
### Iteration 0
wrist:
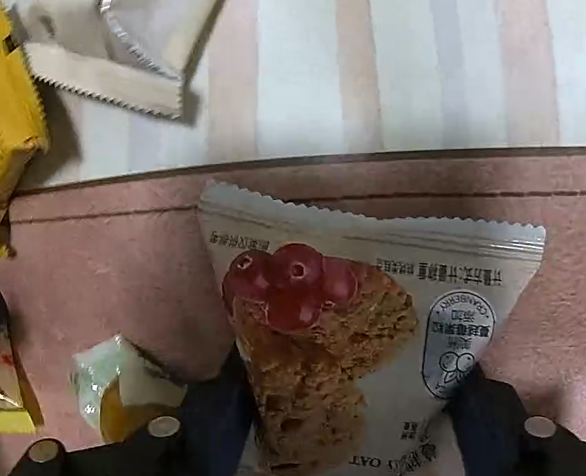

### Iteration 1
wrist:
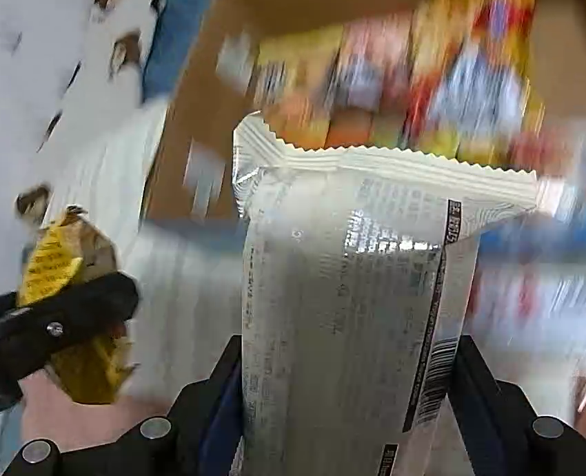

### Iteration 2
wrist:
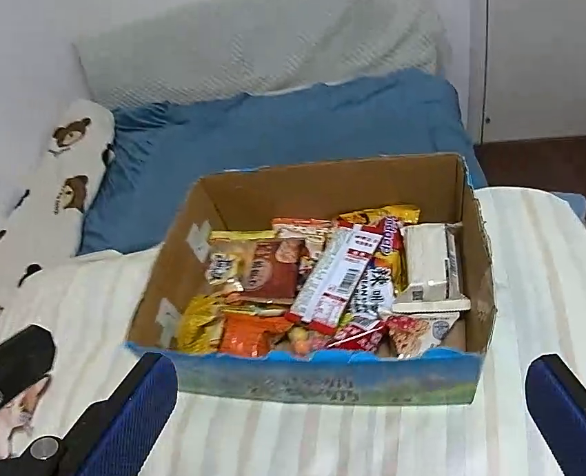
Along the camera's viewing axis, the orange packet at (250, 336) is 42.3 centimetres out.
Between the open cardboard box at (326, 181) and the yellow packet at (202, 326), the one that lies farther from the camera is the open cardboard box.
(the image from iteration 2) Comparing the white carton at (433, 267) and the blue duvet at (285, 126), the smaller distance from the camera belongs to the white carton.
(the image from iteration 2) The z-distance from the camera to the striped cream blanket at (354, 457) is 35.6 centimetres.
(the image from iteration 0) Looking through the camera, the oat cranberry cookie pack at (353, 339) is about 9.3 centimetres away.
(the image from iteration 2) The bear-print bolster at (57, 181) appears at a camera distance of 131.3 centimetres.
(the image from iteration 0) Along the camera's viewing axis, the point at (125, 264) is 14.1 centimetres out.
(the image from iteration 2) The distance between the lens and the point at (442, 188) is 47.4 centimetres.
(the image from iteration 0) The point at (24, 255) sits 15.6 centimetres from the camera.
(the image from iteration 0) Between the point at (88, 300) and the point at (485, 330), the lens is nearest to the point at (485, 330).
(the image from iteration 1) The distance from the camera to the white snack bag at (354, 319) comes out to 9.0 centimetres.
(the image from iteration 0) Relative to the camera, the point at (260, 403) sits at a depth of 9.7 centimetres.
